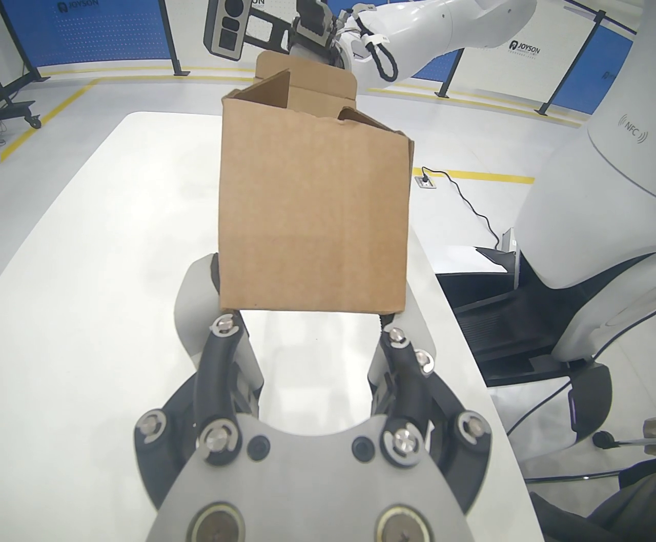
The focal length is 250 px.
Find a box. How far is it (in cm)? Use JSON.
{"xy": [315, 185], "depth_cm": 9.6}
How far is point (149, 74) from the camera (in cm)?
237.6
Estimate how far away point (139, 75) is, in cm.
234.7
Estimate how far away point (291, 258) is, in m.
0.096
